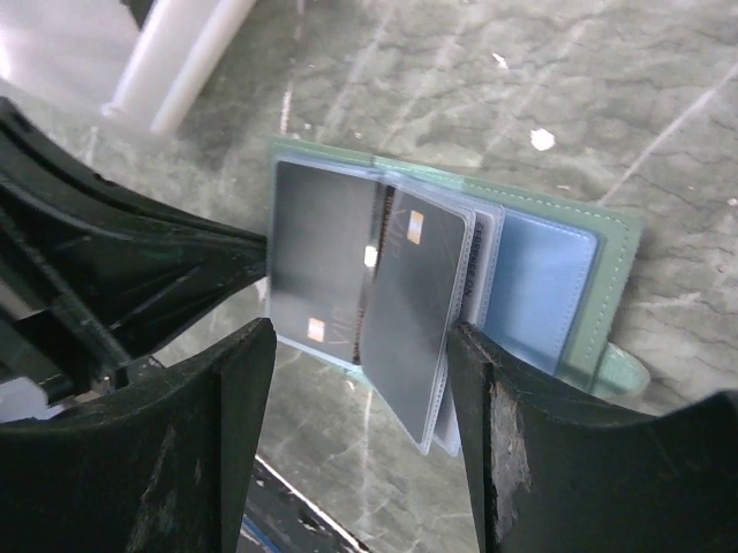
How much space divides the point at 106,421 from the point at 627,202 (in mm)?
143

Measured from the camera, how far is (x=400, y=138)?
17.7cm

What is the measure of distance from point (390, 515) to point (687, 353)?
160 millimetres

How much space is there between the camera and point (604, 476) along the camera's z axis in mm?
53

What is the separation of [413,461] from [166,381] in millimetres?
147

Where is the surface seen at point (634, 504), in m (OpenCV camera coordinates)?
(0.028, 0.025, 0.049)

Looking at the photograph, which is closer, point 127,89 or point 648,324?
point 648,324

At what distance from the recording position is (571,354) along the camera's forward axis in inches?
5.89

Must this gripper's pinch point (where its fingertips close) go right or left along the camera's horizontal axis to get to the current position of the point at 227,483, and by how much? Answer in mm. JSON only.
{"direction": "left", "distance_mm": 32}

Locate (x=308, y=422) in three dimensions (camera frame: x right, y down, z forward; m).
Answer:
(-0.038, 0.082, 0.249)

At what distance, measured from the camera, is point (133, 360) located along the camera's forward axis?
18.8 cm

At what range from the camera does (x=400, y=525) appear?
22.4 cm

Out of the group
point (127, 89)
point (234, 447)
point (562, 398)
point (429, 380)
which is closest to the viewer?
point (562, 398)

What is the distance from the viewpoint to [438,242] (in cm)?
15.2

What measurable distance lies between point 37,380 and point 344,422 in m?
0.132

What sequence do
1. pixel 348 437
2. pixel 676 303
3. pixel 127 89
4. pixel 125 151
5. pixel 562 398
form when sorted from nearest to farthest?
pixel 562 398, pixel 676 303, pixel 127 89, pixel 348 437, pixel 125 151

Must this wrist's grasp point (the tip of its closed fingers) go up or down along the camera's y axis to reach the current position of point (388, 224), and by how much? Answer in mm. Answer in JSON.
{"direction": "up", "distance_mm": 36}

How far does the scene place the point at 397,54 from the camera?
0.170 meters

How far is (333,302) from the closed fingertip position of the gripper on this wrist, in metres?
0.057

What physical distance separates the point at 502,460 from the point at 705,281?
88 mm

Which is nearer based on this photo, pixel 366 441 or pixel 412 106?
pixel 412 106

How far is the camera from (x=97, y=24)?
0.224 m

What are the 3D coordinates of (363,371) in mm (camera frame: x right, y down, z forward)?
(-6, 44, 205)

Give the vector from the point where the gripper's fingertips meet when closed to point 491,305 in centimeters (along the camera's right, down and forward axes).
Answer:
(4.3, -0.5, 0.9)

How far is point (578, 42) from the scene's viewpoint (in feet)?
0.442
